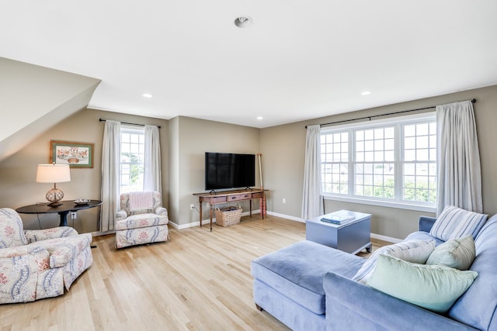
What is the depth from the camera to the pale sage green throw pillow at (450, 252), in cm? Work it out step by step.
Edge pixels: (428, 256), (475, 256)
Actual size across the line of sight ≈ 28.4 cm
Size in the image = 475 - 428 = 47 px
Focal length ≈ 220 px
Depth = focal length · actual size / size in the image = 220 · 28.4 / 47 = 132.9 cm
